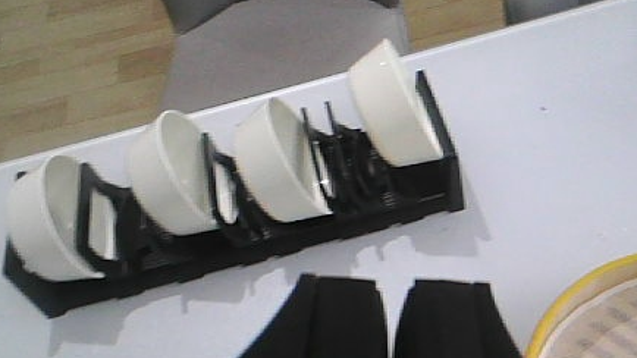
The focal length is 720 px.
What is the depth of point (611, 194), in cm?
67.2
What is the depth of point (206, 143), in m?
0.685
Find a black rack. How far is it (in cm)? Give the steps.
Location: (370, 194)
Edge pixels: (209, 137), (244, 264)
Span in the image = √((244 - 209)² + (264 - 137)²) = 132 px
Actual span ≈ 12.9 cm
Distance from the camera = focal length · actual span / span in the image = 720 · 12.9 / 132 = 70.4 cm
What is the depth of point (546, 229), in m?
0.657
